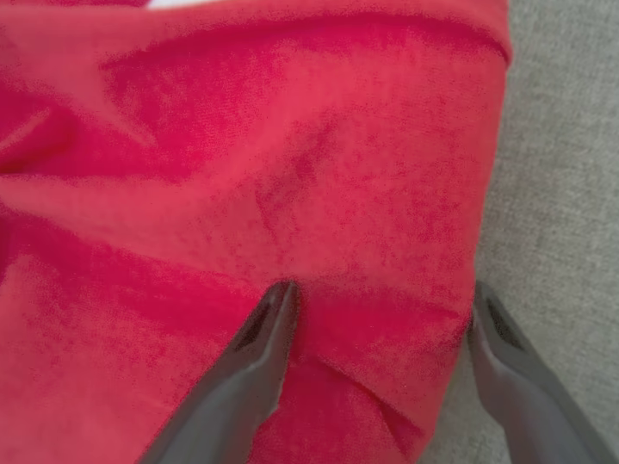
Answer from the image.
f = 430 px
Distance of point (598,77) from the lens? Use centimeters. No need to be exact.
around 8 centimeters

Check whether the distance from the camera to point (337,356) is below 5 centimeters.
no

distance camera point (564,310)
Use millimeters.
around 82 millimeters

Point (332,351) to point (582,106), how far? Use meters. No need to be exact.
around 0.08 meters

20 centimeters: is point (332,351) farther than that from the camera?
no

